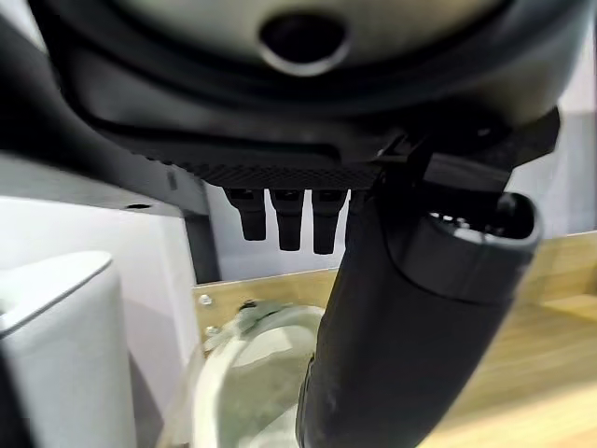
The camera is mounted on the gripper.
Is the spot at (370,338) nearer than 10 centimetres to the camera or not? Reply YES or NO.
YES

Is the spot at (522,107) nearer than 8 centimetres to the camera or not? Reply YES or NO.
YES

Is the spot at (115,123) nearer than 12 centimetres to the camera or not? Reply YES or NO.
YES

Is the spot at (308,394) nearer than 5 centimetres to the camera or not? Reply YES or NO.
NO

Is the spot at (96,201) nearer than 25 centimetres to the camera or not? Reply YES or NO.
YES

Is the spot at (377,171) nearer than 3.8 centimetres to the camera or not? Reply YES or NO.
NO

